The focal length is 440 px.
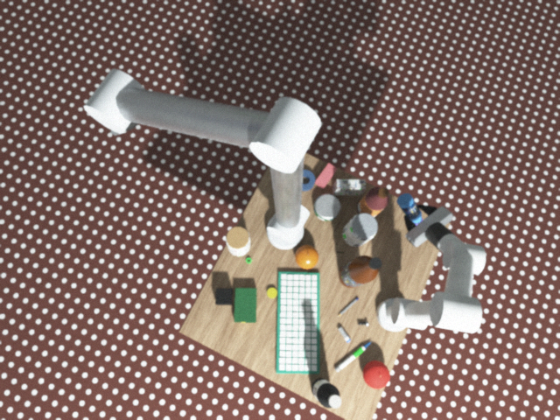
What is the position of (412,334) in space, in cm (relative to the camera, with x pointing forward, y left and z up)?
(217.9, -65.6, -61.7)

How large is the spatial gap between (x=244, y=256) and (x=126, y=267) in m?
1.02

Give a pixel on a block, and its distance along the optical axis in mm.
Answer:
(325, 176), 1444 mm

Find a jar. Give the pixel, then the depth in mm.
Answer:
[360, 229], 1303 mm

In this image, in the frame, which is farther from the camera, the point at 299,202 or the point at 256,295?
the point at 256,295

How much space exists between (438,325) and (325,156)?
1.56 meters

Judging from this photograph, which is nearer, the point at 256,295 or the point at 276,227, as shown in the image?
the point at 276,227

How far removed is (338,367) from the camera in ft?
4.31

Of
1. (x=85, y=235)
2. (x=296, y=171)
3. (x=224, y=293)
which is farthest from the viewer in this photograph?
(x=85, y=235)

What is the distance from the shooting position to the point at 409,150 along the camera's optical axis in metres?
2.43

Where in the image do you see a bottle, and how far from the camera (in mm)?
(409, 207), 1316 mm

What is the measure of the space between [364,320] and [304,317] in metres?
0.19

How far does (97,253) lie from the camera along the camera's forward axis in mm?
2187

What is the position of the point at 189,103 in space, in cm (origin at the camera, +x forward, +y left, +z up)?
(81.2, 16.7, 19.6)

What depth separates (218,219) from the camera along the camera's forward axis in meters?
2.27

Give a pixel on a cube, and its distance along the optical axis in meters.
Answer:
(223, 297), 1.314 meters

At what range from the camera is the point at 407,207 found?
1315mm

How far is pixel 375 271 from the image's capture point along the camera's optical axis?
3.901ft

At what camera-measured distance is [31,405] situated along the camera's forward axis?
1997 millimetres

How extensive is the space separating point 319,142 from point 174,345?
50.56 inches

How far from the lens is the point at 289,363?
51.43 inches
